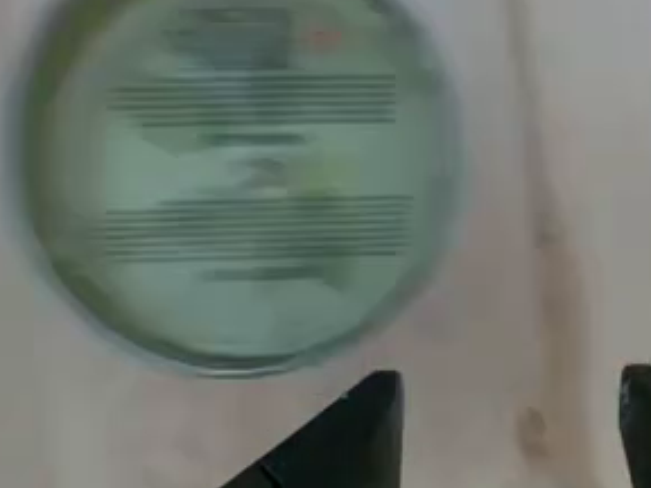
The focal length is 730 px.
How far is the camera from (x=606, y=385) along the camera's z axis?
0.583ft

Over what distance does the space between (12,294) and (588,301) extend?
0.469 ft

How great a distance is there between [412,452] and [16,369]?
99 mm

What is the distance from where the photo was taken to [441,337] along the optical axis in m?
0.182

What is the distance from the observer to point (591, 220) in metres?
0.181

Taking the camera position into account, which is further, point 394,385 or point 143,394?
point 143,394

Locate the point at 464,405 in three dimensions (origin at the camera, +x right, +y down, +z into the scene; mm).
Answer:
(35, 41, 181)

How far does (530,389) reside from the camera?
0.589ft

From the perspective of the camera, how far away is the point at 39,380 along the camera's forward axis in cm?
18.9

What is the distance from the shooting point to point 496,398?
0.180 meters

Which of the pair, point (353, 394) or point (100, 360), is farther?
point (100, 360)

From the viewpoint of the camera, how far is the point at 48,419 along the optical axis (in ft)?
0.619

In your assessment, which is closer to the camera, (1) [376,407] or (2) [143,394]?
(1) [376,407]

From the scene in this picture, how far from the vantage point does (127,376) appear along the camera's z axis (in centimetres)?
18.8

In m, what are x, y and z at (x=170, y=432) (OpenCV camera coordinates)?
(-0.037, 0.047, 0.186)

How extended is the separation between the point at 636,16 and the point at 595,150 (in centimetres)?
3.7

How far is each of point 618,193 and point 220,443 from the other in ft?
0.389
